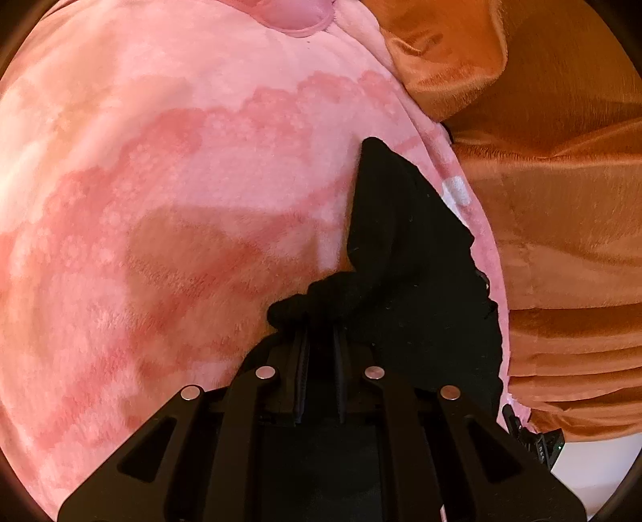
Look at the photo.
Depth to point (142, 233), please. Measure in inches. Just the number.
3.2

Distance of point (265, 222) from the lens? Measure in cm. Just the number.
11.9

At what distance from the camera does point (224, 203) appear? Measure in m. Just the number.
0.107

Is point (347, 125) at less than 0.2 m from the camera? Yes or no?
Yes

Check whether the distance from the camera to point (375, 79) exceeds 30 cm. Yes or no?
No

